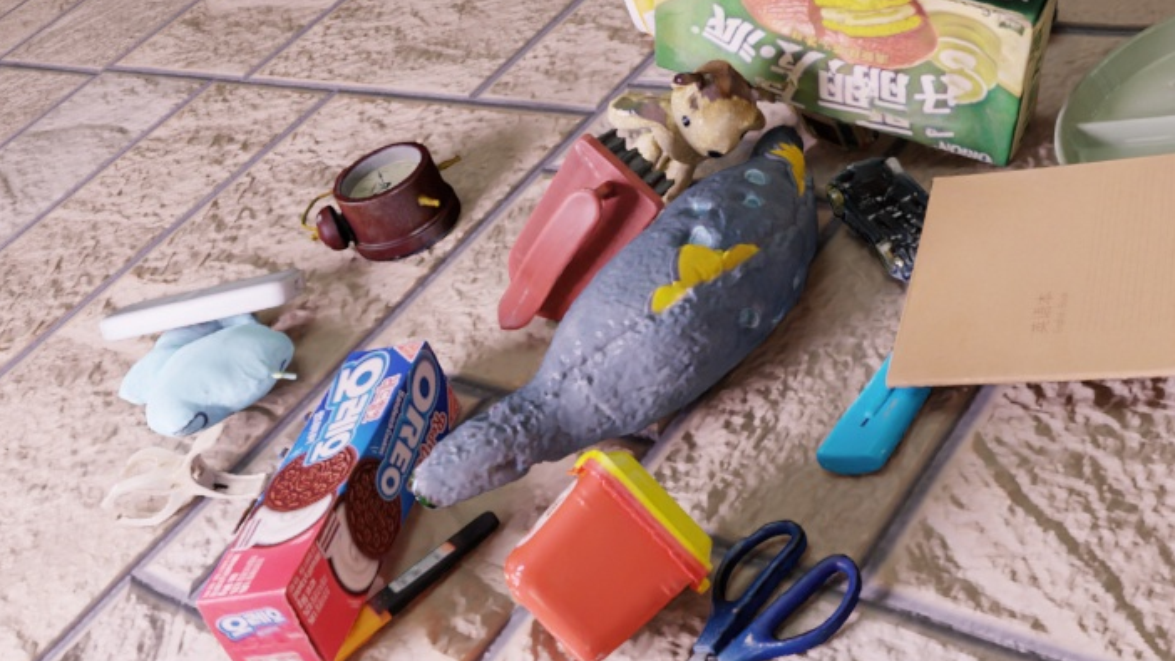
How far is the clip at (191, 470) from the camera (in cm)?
93.6
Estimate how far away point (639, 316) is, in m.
0.81
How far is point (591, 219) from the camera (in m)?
0.89
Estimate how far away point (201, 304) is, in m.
1.05
